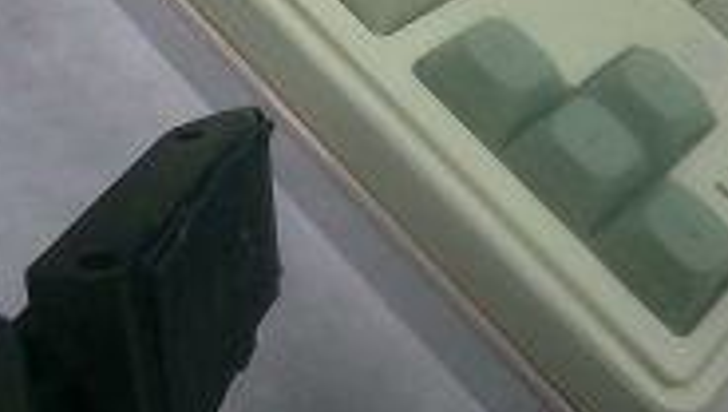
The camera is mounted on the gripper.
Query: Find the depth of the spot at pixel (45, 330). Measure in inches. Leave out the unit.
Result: 2.7
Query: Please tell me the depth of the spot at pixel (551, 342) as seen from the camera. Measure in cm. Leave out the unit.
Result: 12.3
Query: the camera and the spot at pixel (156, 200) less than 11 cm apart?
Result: yes
